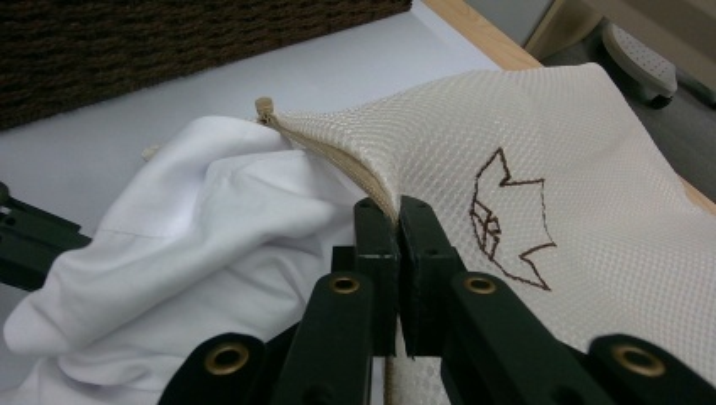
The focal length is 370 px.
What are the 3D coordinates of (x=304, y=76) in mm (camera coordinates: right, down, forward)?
(-43, -103, 301)

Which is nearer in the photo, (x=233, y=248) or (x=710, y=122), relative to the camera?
(x=233, y=248)

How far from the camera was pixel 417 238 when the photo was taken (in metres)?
0.08

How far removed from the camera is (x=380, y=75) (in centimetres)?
32.1

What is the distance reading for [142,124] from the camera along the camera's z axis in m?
0.25

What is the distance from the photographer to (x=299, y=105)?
28.3 centimetres

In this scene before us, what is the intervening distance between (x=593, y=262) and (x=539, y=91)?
0.386 feet

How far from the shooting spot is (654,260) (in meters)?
0.25

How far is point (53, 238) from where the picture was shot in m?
0.12

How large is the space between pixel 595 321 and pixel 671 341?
5.5 centimetres

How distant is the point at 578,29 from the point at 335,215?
5.809ft

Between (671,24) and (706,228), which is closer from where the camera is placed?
(706,228)

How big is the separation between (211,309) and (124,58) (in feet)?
0.67

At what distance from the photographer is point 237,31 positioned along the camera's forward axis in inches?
10.73

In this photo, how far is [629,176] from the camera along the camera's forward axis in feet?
0.88

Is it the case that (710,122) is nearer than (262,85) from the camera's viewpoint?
No

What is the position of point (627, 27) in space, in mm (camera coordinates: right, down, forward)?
(828, -535, 1117)
